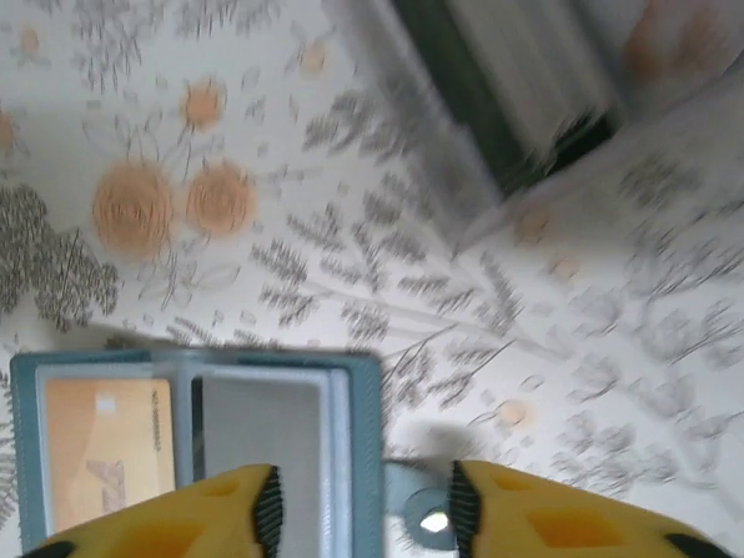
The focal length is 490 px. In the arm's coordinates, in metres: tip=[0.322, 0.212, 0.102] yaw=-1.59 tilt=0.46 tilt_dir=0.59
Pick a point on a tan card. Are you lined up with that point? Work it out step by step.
Tan card: at (109, 425)
Spot straight below the gripper: (430, 377)
Offset right in the image ≈ -0.127 m
Offset up in the image ≈ -0.020 m
Image right, in the arm's axes = (cos(yaw), sin(yaw)) = (cos(-1.59), sin(-1.59)) = (-0.019, -1.000)
Image up, in the arm's axes = (-sin(yaw), cos(yaw)) = (1.000, -0.019)
Move = offset right × image right + offset up × image up = -0.127 × (-0.019, -1.000) + (-0.020) × (1.000, -0.019) = (-0.018, 0.127) m
Goal = tip + move = (0.322, 0.212) + (-0.018, 0.127) = (0.304, 0.339) m
Distance to move = √((-0.018)² + 0.127²) = 0.128 m
Lined up (within 0.02 m)? 0.128 ≥ 0.02, so no
